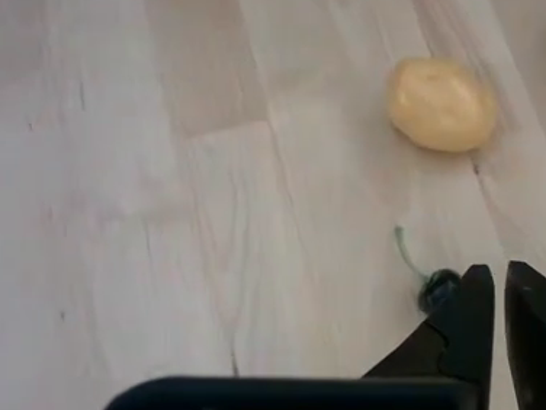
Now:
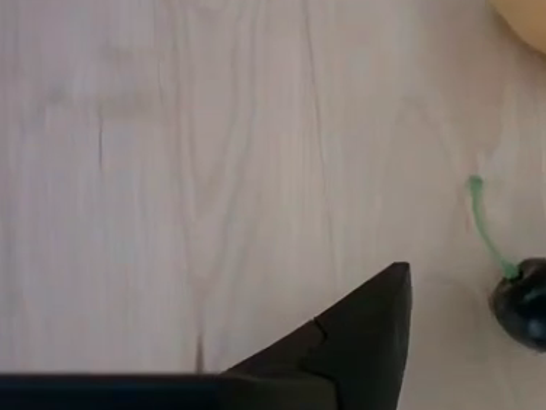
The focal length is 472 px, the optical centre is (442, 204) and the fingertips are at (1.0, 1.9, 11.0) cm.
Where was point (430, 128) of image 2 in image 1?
[365, 202]
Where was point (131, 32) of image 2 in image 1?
[158, 165]
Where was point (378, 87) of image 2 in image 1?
[328, 182]
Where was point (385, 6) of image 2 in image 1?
[325, 130]
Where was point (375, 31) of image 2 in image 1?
[321, 147]
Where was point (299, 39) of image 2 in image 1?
[272, 158]
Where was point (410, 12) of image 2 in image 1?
[341, 132]
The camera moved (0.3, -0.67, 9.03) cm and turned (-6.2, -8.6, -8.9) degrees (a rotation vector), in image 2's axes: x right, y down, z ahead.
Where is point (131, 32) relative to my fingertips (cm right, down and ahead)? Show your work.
In image 1: (158, 165)
Lens distortion: small
Corrected for the turn = (158, 165) rotated by (6.2, 8.6, 8.9) degrees = (255, 82)
Shift in x = 255 - 131 = 124 px
Pixels from centre = 255 - 442 = -187 px
Depth = (focal length * move right - pixels from centre * move ahead) / shift = (472 * 0.3 - (-187) * 9.03) / 124 = (141.6 - (-1688.61)) / 124 = 1830.21 / 124 = 14.8 cm
Right of the camera = (x - centre x) * depth / focal length = (131 - 442) * 14.8 / 472 = -9.8 cm
Down from the camera = (y - centre y) * depth / focal length = (32 - 204) * 14.8 / 472 = -5.4 cm
From the fingertips = (right, down, depth) - fingertips = (-9.8, -5.4, 14.8) - (1.0, 1.9, 11.0) = (-10.8, -7.3, 3.8) cm
Between the fingers? no
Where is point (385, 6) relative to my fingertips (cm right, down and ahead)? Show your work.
In image 1: (325, 130)
Lens distortion: small
Corrected for the turn = (325, 130) rotated by (6.2, 8.6, 8.9) degrees = (413, 67)
Shift in y = 67 - 6 = 61 px
Pixels from centre = 67 - 204 = -137 px
Depth = (focal length * move down - pixels from centre * move ahead) / shift = (472 * (-0.67) - (-137) * 9.03) / 61 = (-316.24 - (-1237.11)) / 61 = 920.87 / 61 = 15.1 cm
Right of the camera = (x - centre x) * depth / focal length = (385 - 442) * 15.1 / 472 = -1.8 cm
Down from the camera = (y - centre y) * depth / focal length = (6 - 204) * 15.1 / 472 = -6.3 cm
From the fingertips = (right, down, depth) - fingertips = (-1.8, -6.3, 15.1) - (1.0, 1.9, 11.0) = (-2.8, -8.2, 4.1) cm
Between the fingers? no
